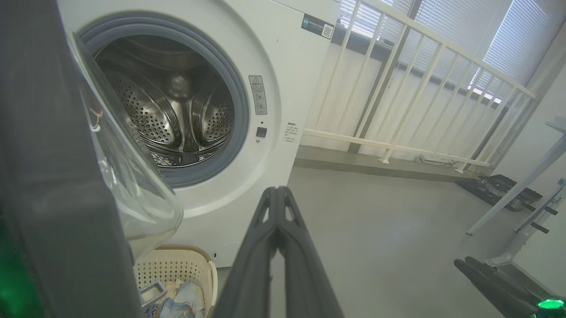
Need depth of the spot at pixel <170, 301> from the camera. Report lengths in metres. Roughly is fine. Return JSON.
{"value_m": 0.46}

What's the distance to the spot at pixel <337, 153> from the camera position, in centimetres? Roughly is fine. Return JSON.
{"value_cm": 166}

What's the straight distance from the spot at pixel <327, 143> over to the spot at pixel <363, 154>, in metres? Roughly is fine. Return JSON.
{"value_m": 0.33}

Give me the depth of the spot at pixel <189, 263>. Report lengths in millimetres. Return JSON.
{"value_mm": 540}

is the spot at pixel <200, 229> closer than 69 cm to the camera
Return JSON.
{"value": true}

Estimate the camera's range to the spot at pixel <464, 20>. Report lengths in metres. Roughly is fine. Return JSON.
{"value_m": 1.28}

